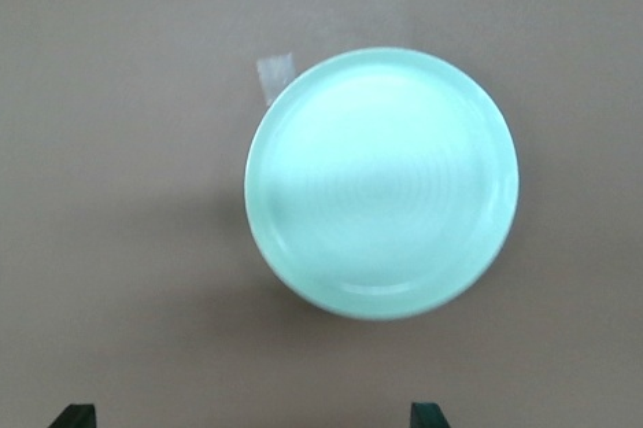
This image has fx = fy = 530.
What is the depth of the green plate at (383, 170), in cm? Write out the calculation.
True size ≈ 18.6 cm
Edge pixels: (246, 183), (517, 183)
Size in pixels = 517 - 246 = 271 px
Depth = focal length × true size / size in pixels = 530 × 18.6 / 271 = 36.4 cm
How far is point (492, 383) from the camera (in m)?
0.398
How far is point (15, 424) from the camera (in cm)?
41.9
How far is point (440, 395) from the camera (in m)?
0.402
